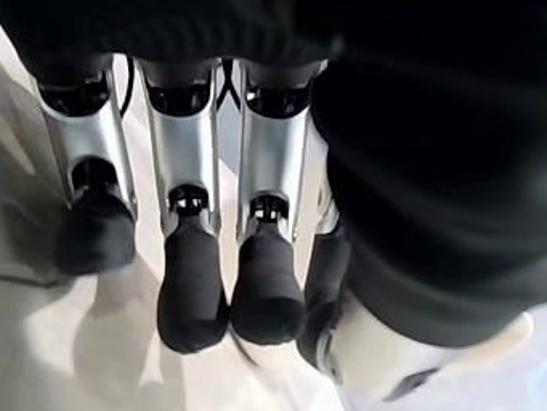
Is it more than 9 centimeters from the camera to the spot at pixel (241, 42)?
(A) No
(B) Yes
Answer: A
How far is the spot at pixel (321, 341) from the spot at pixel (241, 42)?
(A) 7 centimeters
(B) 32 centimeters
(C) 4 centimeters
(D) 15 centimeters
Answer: A
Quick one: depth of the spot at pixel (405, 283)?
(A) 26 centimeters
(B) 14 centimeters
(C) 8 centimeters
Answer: C
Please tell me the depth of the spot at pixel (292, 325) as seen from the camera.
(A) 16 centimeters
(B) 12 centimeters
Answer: B
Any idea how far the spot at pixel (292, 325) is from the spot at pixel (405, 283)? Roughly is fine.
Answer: 4 centimeters
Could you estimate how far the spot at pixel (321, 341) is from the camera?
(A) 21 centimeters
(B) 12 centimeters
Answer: B
